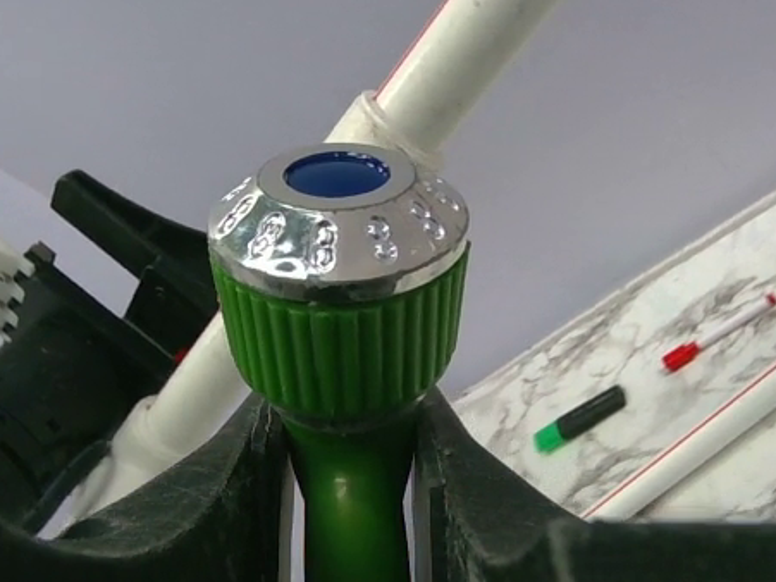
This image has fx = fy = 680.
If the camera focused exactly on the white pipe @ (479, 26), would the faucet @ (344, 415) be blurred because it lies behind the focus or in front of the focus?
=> in front of the focus
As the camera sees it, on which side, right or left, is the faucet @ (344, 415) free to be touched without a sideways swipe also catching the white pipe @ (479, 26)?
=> left
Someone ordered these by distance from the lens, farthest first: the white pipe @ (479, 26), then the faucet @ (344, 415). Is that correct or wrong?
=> correct
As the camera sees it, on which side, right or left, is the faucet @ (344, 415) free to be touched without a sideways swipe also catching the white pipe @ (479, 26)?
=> left
